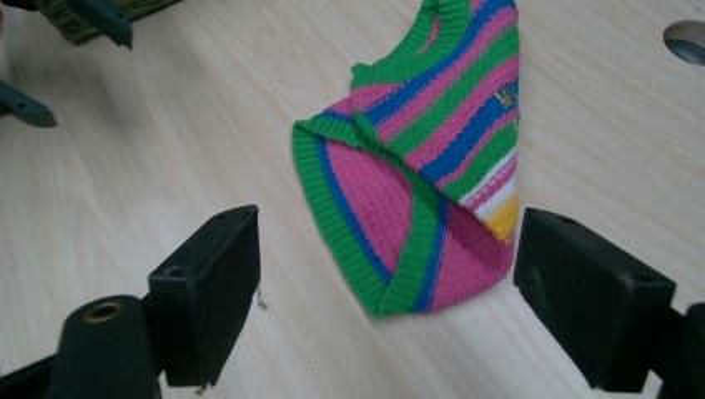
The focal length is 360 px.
Q: Along the viewing direction, how far away is the point at [406, 158]? Tell me briefly.
A: The point at [406, 158] sits 224 mm from the camera.
Q: Can you see whether the point at [404, 135] or the point at [175, 98] is farther from the camera? Answer in a sentence.
A: Checking the point at [404, 135] against the point at [175, 98], the farther from the camera turns out to be the point at [175, 98].
Q: nearer the camera? the point at [459, 138] or the point at [188, 25]
Answer in a sentence.
A: Of the point at [459, 138] and the point at [188, 25], the shallower in depth is the point at [459, 138].
Q: Where along the depth axis is the point at [133, 82], counting from the camera? Answer in a sentence.
A: From the lens, the point at [133, 82] is about 299 mm away.
Q: How distant is the point at [188, 25] from the point at [406, 158]? Answer in a sentence.
A: The straight-line distance between the point at [406, 158] and the point at [188, 25] is 245 mm.
Q: How much distance separates the camera from the point at [335, 318]? Answer in a sentence.
A: From where the picture was taken, the point at [335, 318] is about 206 mm away.
